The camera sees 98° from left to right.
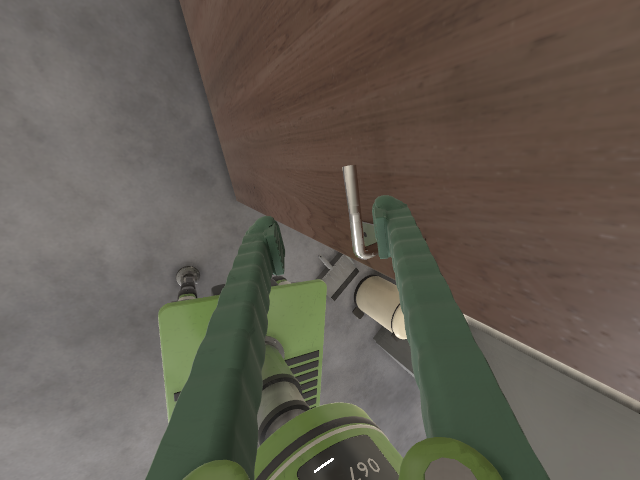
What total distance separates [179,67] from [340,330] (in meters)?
1.568

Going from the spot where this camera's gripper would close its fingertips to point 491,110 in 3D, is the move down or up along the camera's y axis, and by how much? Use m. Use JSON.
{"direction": "up", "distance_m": 0.097}

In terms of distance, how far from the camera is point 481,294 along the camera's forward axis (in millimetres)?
288

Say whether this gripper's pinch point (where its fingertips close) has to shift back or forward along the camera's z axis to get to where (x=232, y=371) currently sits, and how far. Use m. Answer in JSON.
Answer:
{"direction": "back", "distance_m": 0.145}

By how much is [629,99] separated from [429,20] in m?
0.162

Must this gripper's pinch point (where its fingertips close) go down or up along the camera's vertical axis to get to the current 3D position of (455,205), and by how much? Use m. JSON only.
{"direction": "up", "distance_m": 0.027}

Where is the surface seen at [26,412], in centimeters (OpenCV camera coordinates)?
(-113.1, 66.5, 107.4)

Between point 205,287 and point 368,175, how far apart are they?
1131mm

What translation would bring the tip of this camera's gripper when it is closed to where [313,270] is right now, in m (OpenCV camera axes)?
(-0.043, 0.179, 1.330)

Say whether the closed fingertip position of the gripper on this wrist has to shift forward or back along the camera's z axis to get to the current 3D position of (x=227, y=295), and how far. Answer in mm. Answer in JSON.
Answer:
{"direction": "back", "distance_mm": 101}

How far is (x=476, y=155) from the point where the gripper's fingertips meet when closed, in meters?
0.149

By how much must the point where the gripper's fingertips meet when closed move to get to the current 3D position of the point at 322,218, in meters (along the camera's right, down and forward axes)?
(-0.001, -0.035, 0.322)

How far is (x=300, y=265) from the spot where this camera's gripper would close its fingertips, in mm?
1294

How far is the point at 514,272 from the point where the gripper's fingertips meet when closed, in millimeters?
174

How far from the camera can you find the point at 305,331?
38.82 inches

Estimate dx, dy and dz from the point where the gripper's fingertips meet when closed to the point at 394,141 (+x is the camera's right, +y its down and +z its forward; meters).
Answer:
(0.081, -0.107, 0.091)

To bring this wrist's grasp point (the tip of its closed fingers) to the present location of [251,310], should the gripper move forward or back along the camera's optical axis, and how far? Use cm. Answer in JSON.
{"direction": "back", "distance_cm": 11.2}

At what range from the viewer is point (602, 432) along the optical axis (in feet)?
3.470

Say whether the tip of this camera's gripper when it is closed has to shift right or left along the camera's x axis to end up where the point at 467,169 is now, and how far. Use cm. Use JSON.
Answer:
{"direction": "right", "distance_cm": 13.0}

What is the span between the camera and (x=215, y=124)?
113.7 centimetres
